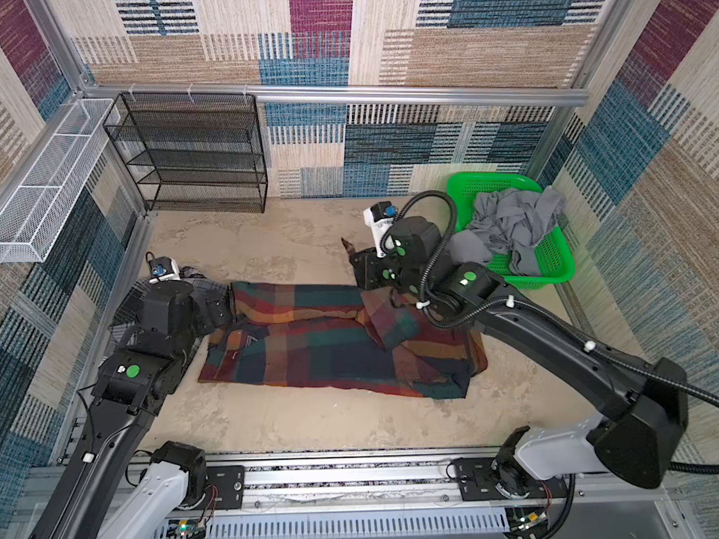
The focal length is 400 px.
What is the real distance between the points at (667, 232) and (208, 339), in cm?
97.4
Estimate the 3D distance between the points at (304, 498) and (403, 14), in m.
0.997
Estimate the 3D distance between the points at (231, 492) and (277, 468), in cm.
9.5
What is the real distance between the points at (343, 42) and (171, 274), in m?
0.639
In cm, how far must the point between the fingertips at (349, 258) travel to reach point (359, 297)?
7.9
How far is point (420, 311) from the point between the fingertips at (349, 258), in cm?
23.5
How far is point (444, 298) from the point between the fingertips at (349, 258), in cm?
25.8
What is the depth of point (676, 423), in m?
0.450
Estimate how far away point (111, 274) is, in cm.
109.4
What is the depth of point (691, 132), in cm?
69.5
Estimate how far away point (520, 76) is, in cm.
97.5
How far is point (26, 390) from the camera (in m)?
0.770
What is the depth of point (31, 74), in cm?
80.3
